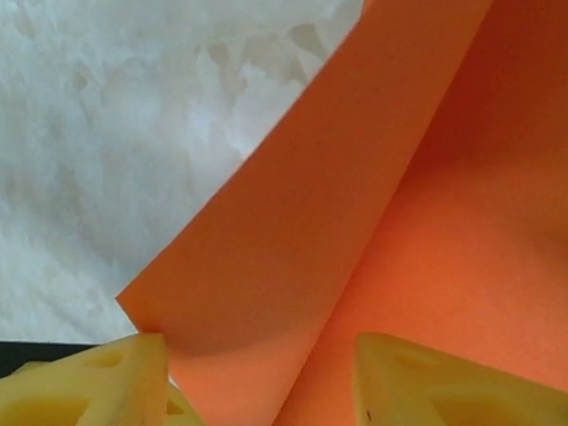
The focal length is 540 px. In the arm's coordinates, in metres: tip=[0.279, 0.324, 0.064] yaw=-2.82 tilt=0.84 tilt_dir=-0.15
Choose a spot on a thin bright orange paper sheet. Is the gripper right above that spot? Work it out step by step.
Thin bright orange paper sheet: pixel (526, 253)
Going straight down, the gripper lands at: (414, 282)
Offset right in the picture ~ 0.026 m
Offset up in the picture ~ 0.012 m
Picture right, in the arm's axes = (cos(yaw), sin(yaw)) = (cos(-2.82), sin(-2.82)) = (-0.949, -0.316)
Picture up, in the arm's axes = (-sin(yaw), cos(yaw)) = (0.316, -0.949)
Move = offset right * picture right + offset up * picture up = 0.026 * (-0.949, -0.316) + 0.012 * (0.316, -0.949) = (-0.021, -0.020) m
Goal = tip + move = (0.279, 0.324) + (-0.021, -0.020) = (0.258, 0.304) m
Distance to move = sqrt((-0.021)**2 + (-0.020)**2) = 0.029 m
Lined up (within 0.02 m)? 0.029 >= 0.02, so no
